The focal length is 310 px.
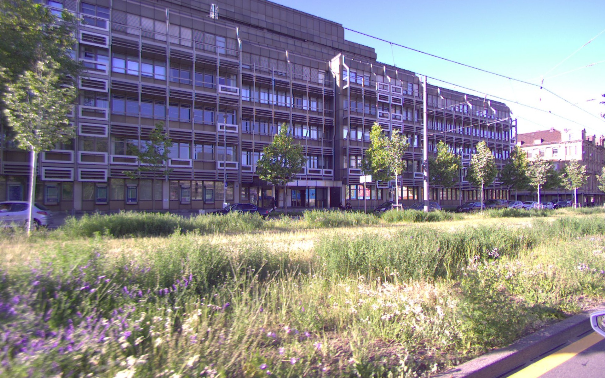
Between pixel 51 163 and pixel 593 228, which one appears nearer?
pixel 593 228

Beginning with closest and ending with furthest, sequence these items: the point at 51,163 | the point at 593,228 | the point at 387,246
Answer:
the point at 387,246 < the point at 593,228 < the point at 51,163

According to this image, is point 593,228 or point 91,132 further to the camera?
point 91,132

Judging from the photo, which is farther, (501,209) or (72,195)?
(72,195)

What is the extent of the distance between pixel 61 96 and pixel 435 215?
64.4 ft

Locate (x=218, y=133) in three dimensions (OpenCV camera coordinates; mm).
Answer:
(-9785, -6268, 35071)

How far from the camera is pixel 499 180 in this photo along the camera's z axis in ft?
182

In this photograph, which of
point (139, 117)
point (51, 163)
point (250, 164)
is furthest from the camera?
point (250, 164)

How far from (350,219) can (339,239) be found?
9029mm

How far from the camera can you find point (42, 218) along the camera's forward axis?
594 inches

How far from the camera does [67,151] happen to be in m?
28.5

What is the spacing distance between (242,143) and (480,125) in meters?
50.3

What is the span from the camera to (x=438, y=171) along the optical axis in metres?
42.3

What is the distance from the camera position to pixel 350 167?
42.5 metres

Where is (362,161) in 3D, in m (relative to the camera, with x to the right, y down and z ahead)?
(6.88, -3.44, 36.70)

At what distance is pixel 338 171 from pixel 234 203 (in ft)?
50.0

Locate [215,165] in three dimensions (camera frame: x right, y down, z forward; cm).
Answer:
(-980, -271, 3383)

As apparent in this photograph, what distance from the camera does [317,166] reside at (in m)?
43.0

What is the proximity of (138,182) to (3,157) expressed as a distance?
10.3 m

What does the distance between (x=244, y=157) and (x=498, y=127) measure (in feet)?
183

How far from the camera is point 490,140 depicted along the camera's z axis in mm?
62438

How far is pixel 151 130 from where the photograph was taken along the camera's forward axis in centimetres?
3150

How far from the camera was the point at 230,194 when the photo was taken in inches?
1415
